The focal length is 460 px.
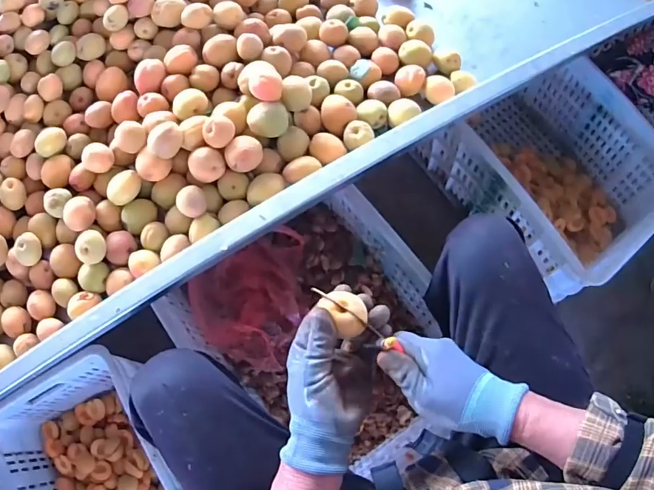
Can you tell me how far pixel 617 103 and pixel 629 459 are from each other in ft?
2.301

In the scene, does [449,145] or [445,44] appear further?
[449,145]

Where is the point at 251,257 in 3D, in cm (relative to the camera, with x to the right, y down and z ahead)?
(-13.2, 2.2, 78.9)

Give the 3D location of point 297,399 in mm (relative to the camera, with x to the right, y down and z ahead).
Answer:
(-25, 133, 376)

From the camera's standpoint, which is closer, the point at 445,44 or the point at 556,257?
the point at 445,44

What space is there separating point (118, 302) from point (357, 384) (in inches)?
10.71

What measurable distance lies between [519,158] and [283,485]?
85.0cm

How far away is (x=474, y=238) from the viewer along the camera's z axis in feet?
1.535

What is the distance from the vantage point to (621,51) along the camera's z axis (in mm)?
699

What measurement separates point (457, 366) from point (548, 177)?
0.711 metres

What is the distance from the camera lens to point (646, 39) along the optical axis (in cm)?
61.8

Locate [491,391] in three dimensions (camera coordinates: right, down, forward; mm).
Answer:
(139, 121, 349)

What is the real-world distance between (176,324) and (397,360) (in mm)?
417

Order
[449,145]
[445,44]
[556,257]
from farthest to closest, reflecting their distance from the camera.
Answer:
[449,145]
[556,257]
[445,44]

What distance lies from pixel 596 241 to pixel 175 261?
0.828 metres

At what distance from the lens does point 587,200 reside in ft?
2.851

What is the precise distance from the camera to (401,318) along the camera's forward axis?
83.1cm

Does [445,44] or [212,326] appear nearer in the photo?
[445,44]

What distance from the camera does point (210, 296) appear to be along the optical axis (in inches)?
28.16

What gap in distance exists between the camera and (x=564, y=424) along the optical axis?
0.322 metres

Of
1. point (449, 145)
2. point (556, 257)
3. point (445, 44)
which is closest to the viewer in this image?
point (445, 44)

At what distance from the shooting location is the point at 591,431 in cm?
30.8

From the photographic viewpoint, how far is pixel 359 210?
689 mm
